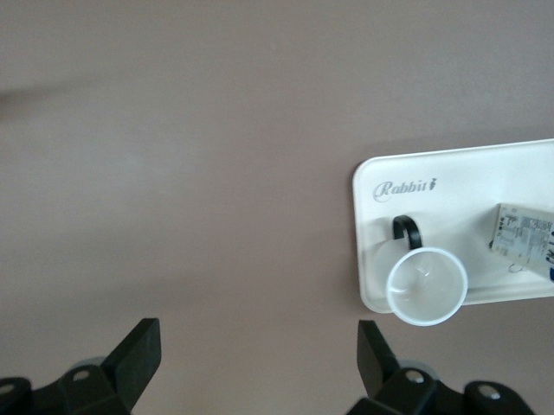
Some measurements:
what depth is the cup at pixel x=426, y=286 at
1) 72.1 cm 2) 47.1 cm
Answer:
2)
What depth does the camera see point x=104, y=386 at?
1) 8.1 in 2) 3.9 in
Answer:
2)
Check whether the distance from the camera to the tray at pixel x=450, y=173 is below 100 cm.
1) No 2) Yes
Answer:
2)
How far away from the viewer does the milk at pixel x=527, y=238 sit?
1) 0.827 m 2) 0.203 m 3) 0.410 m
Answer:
3)
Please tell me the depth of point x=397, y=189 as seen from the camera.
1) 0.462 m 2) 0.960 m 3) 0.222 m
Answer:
1)
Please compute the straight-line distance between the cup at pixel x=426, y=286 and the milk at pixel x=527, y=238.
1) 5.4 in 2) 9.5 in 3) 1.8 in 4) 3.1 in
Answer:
1)
